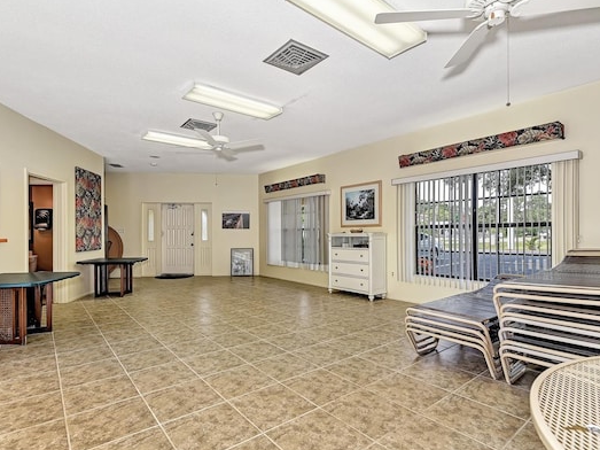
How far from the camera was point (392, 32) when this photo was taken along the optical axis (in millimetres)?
2738

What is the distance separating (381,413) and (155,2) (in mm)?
3168

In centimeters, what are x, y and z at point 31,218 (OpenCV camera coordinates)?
(-522, -12, 627)

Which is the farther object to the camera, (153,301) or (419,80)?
(153,301)

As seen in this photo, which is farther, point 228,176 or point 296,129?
point 228,176

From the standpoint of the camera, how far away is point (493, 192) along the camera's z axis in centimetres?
456

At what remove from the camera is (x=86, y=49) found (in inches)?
112

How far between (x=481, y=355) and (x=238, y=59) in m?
3.60

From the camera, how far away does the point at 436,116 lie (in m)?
4.75

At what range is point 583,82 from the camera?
3.78 m

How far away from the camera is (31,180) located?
5308mm

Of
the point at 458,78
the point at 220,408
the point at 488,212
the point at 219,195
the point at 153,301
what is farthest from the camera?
the point at 219,195

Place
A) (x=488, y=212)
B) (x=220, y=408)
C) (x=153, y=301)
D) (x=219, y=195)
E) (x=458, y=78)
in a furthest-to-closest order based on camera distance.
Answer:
(x=219, y=195) > (x=153, y=301) > (x=488, y=212) > (x=458, y=78) > (x=220, y=408)

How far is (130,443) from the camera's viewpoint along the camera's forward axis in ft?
5.95

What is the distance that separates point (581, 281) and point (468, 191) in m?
2.58

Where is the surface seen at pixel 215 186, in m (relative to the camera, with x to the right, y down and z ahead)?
(-2.32, -1.04, 9.00)

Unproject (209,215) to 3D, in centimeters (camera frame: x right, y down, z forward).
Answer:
(-252, -27, 914)

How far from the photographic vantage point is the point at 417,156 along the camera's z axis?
17.3 ft

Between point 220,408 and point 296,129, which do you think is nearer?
point 220,408

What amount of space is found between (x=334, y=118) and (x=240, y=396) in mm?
3754

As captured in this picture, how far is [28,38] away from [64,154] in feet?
10.3

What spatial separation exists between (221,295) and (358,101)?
4129 mm

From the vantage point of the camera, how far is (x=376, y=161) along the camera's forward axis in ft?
19.9
